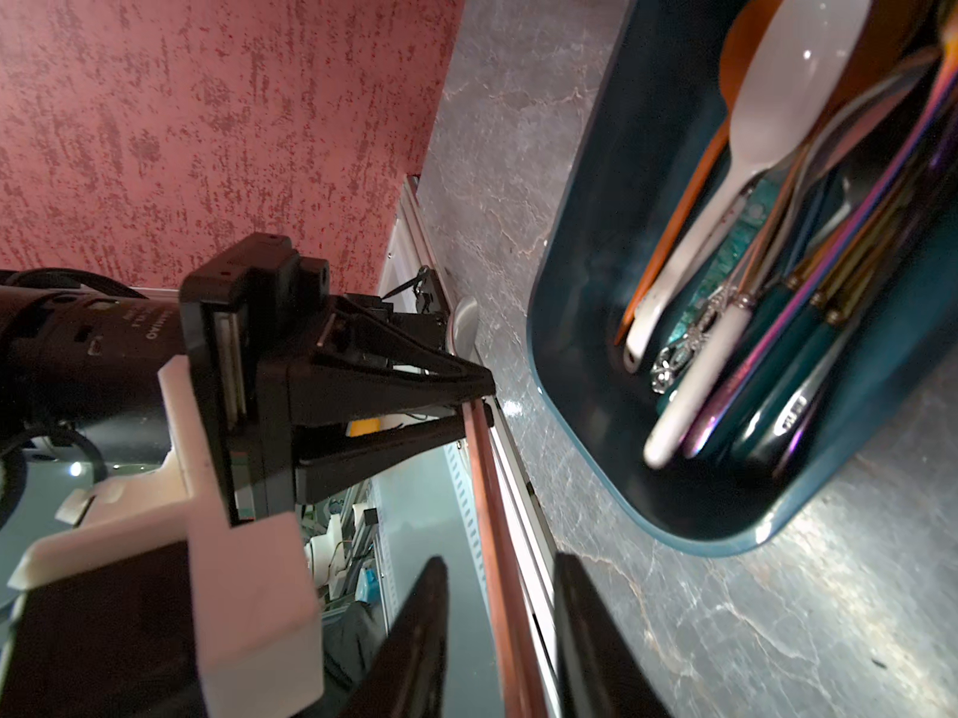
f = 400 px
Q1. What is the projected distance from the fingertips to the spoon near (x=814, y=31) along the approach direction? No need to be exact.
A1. Approx. 12cm

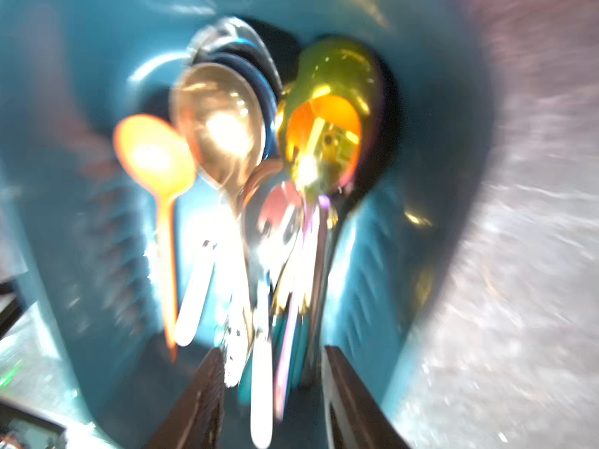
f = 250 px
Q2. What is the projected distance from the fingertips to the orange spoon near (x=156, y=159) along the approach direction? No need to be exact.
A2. Approx. 7cm

